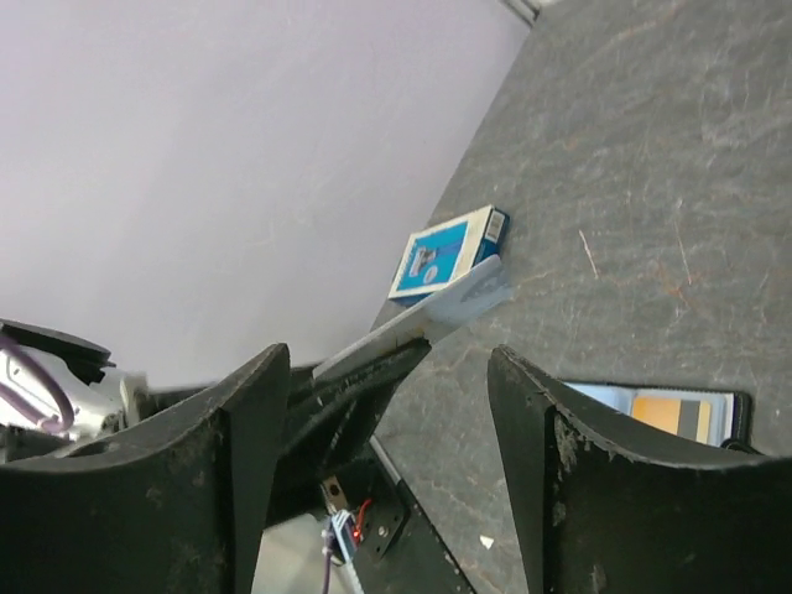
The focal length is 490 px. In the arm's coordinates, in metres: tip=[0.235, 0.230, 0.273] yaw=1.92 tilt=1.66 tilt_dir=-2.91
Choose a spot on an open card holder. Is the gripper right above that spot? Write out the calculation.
Open card holder: at (740, 416)
Going straight down, the gripper lands at: (780, 544)
Offset right in the picture ≈ 0.020 m, after correcting for the viewing angle (in raw pixels, the point is left of the landing spot)
Offset up in the picture ≈ 0.067 m
Picture right, in the arm's axes = (cos(yaw), sin(yaw)) = (cos(1.92), sin(1.92)) = (-0.342, 0.940)
Picture up, in the arm's axes = (-sin(yaw), cos(yaw)) = (-0.940, -0.342)
Move = offset right × picture right + offset up × picture up = 0.020 × (-0.342, 0.940) + 0.067 × (-0.940, -0.342) = (-0.070, -0.004) m
Goal = tip + move = (0.235, 0.230) + (-0.070, -0.004) = (0.165, 0.226) m
Length of the move = √((-0.070)² + (-0.004)²) = 0.070 m
Lined up (within 0.02 m)? 0.070 ≥ 0.02, so no
